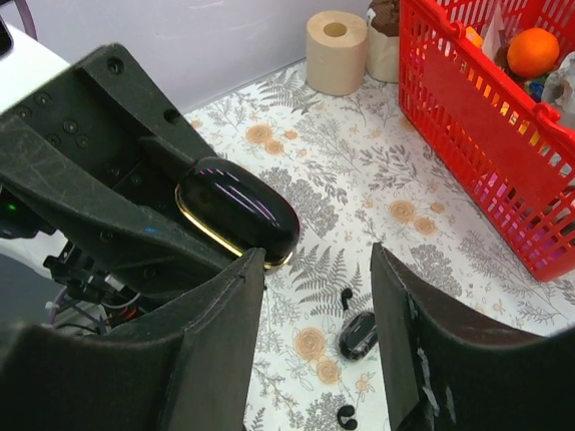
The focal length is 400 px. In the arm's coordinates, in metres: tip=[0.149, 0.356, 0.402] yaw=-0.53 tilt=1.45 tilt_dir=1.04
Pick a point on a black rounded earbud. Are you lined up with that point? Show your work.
Black rounded earbud: at (346, 411)
Spot straight below the gripper: (330, 394)
Error right in the image ~ 0.018 m
Error up in the image ~ -0.019 m
Image right, in the arm's axes = (cos(yaw), sin(yaw)) = (cos(-0.53), sin(-0.53)) = (0.863, -0.506)
Image up, in the arm's axes = (-sin(yaw), cos(yaw)) = (0.506, 0.863)
Move = error right * image right + error up * image up = 0.018 * (0.863, -0.506) + (-0.019) * (0.506, 0.863) = (0.006, -0.026) m
Target = tip + move = (0.149, 0.356) + (0.006, -0.026) = (0.155, 0.330) m
Distance to move = sqrt(0.006**2 + (-0.026)**2) = 0.027 m
Lined up (within 0.02 m)? 0.027 >= 0.02, so no
